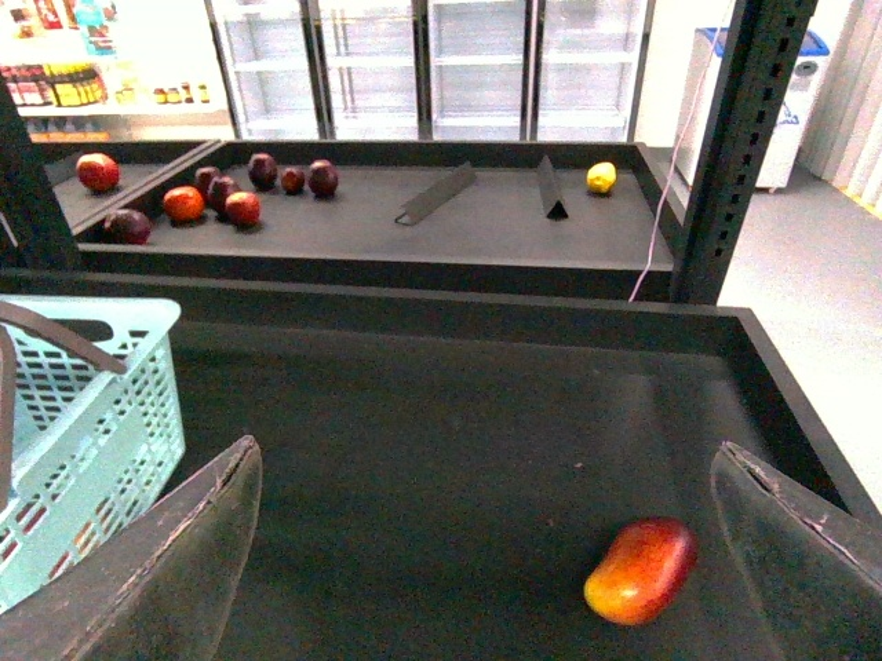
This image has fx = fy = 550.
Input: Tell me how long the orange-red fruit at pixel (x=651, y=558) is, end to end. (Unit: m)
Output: 0.107
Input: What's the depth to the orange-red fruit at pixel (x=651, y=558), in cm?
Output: 45.6
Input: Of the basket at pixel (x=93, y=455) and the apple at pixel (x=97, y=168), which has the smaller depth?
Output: basket
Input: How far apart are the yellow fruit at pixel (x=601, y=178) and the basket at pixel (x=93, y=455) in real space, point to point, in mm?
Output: 1184
